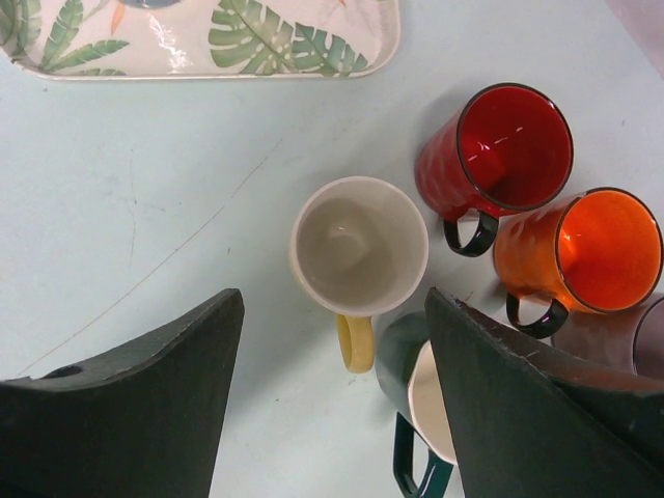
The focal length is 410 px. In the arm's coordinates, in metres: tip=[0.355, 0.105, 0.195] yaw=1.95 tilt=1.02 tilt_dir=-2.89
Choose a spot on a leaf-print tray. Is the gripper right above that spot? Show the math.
Leaf-print tray: pixel (58, 38)
Where the gripper would land: (308, 299)
Offset right in the picture ~ -0.179 m
Offset up in the picture ~ 0.197 m
Picture right, in the arm's axes = (cos(yaw), sin(yaw)) = (cos(1.95), sin(1.95)) = (-0.370, 0.929)
Picture up, in the arm's axes = (-sin(yaw), cos(yaw)) = (-0.929, -0.370)
Move = offset right * picture right + offset up * picture up = -0.179 * (-0.370, 0.929) + 0.197 * (-0.929, -0.370) = (-0.117, -0.239) m
Goal = tip + move = (0.355, 0.105) + (-0.117, -0.239) = (0.238, -0.134) m
Distance to move = sqrt((-0.117)**2 + (-0.239)**2) = 0.266 m
Lined up (within 0.02 m)? 0.266 >= 0.02, so no
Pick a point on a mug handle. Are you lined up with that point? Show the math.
Mug handle: pixel (356, 331)
Where the gripper would land: (308, 299)
Offset right in the picture ~ 0.029 m
Offset up in the picture ~ -0.018 m
Picture right, in the arm's axes = (cos(yaw), sin(yaw)) = (cos(1.95), sin(1.95)) = (-0.370, 0.929)
Picture up, in the arm's axes = (-sin(yaw), cos(yaw)) = (-0.929, -0.370)
Move = offset right * picture right + offset up * picture up = 0.029 * (-0.370, 0.929) + (-0.018) * (-0.929, -0.370) = (0.006, 0.034) m
Goal = tip + move = (0.355, 0.105) + (0.006, 0.034) = (0.361, 0.139) m
Distance to move = sqrt(0.006**2 + 0.034**2) = 0.035 m
Lined up (within 0.02 m)? 0.035 >= 0.02, so no
